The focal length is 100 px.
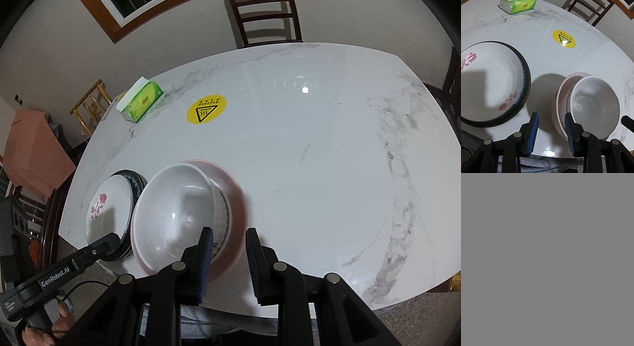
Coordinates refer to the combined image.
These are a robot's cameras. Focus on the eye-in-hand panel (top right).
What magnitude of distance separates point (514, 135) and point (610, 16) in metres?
1.377

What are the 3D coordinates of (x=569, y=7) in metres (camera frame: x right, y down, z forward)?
(0.234, -0.901, 0.874)

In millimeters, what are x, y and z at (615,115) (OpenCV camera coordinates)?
(135, 57, 165)

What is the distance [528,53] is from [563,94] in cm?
16.3

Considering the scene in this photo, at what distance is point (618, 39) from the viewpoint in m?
1.054

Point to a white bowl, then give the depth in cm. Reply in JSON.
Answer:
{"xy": [595, 106], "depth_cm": 20.1}

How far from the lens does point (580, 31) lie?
43.3cm

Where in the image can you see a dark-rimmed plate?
[526,76]

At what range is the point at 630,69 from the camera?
1.791 ft

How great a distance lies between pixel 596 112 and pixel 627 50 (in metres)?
1.603

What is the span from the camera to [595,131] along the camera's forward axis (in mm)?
166

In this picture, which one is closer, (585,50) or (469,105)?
(469,105)

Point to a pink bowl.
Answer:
(561,96)

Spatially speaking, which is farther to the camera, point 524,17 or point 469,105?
point 524,17

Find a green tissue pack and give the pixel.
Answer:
(518, 2)

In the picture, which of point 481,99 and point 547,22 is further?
point 547,22

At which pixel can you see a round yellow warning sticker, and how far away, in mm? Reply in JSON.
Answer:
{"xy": [564, 39], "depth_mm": 352}

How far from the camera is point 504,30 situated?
27.0 cm

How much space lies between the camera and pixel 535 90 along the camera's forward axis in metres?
0.235

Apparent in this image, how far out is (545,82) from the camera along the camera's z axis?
0.252 metres

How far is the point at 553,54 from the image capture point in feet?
0.983

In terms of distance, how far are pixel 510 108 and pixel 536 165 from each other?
6.06 inches
